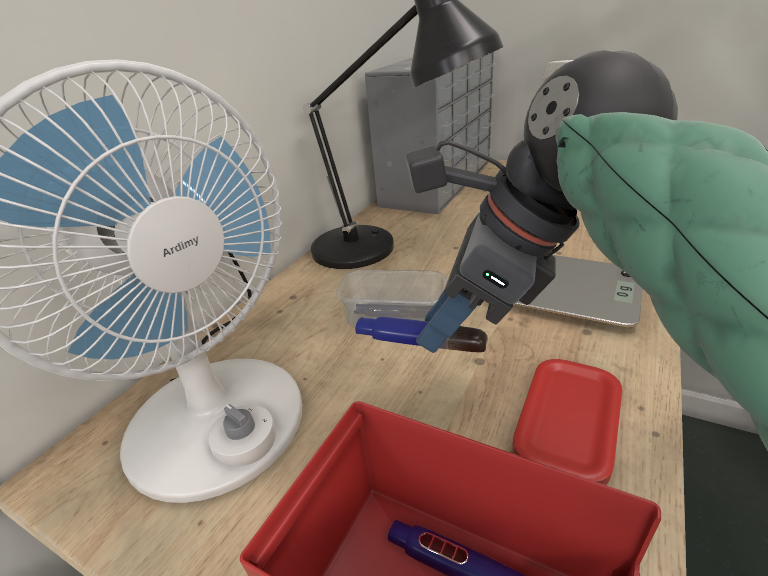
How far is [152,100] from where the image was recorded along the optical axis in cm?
57.9

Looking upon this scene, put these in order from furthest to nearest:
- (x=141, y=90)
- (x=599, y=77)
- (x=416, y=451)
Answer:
(x=141, y=90), (x=416, y=451), (x=599, y=77)

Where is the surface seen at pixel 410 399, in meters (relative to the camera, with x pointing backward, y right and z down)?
(-0.557, 0.033, 0.138)

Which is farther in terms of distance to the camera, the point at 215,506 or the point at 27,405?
the point at 27,405

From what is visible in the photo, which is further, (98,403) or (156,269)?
(98,403)

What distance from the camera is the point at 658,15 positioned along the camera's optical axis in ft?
3.367

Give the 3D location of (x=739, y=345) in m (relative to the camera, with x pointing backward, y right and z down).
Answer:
(-0.174, 0.138, 0.022)

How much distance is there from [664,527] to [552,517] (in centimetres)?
13.8

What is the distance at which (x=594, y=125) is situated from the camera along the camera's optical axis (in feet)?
0.802

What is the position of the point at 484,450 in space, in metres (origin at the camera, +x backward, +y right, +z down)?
(-0.345, 0.077, 0.125)

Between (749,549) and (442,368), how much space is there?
114.0 centimetres

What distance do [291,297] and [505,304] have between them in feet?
1.726

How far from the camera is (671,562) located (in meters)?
0.377

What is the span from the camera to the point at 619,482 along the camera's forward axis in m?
0.442

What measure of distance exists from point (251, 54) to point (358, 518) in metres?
0.676

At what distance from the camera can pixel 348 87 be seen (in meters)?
0.954

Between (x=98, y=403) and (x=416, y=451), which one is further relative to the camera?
(x=98, y=403)

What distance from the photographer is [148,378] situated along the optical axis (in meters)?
0.633

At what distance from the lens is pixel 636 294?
2.206 feet

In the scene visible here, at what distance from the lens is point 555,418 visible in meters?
0.498

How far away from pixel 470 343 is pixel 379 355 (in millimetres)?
250

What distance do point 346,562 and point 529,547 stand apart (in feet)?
0.519

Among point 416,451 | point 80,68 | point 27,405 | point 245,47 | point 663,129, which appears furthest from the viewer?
point 245,47
